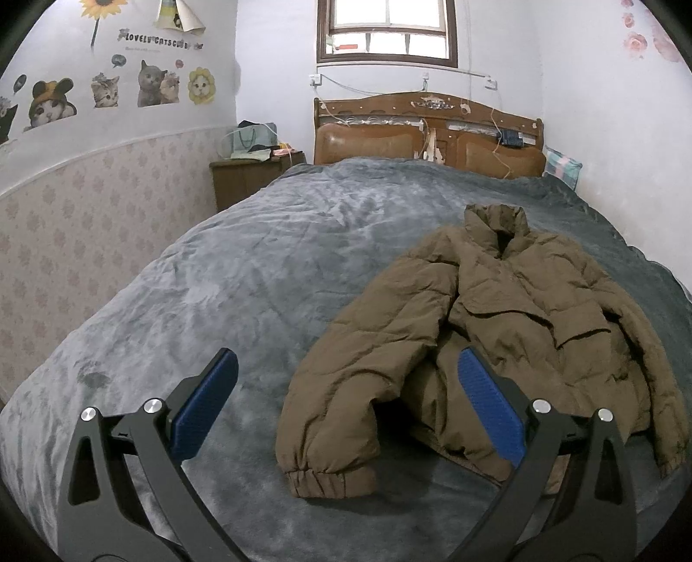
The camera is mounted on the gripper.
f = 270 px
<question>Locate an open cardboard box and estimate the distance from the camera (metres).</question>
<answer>no open cardboard box in this image</answer>
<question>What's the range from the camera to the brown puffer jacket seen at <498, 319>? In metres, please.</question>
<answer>0.287 m</answer>
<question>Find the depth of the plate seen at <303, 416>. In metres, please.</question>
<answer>not in this picture</answer>
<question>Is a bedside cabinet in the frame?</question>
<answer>yes</answer>
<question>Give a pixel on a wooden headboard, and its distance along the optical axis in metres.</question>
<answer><422, 135>, 1.748 m</answer>
